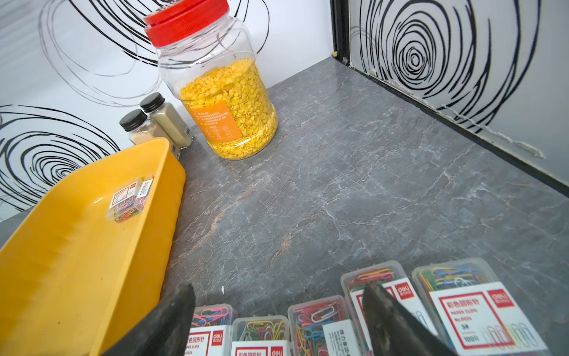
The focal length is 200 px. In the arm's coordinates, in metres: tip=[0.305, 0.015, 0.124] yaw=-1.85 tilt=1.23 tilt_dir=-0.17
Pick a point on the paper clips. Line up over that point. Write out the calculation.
Paper clips: at (470, 308)
Spot straight below the gripper: (312, 327)
Gap right in the image ≈ 0.112 m
Gap up in the image ≈ 0.006 m
Image right, in the arm's axes = (cos(yaw), sin(yaw)) = (cos(-1.85), sin(-1.85)) = (-0.276, -0.961)
Image up, in the arm's axes = (-sin(yaw), cos(yaw)) = (0.961, -0.276)
Move = gap right × image right + gap up × image up = 0.112 × (-0.276, -0.961) + 0.006 × (0.961, -0.276) = (-0.025, -0.109) m
New position = tip + move = (0.305, 0.015) + (-0.025, -0.109) = (0.280, -0.094) m
Distance to move = √((-0.025)² + (-0.109)²) = 0.112 m
Lined up already (within 0.02 m)? 0.112 ≥ 0.02, so no
